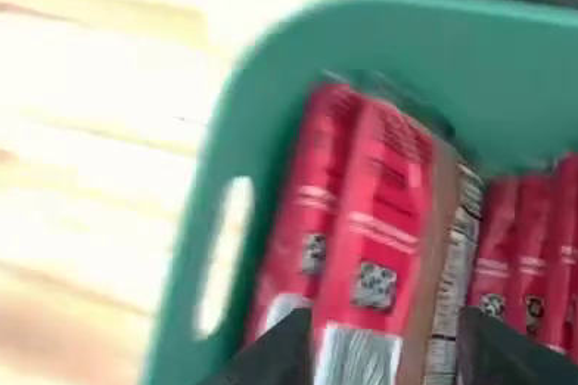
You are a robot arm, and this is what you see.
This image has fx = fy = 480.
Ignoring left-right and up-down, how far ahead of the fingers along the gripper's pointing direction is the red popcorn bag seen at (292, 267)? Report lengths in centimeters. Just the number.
7.5
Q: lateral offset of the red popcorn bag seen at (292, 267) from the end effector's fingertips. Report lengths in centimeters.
3.2 to the left
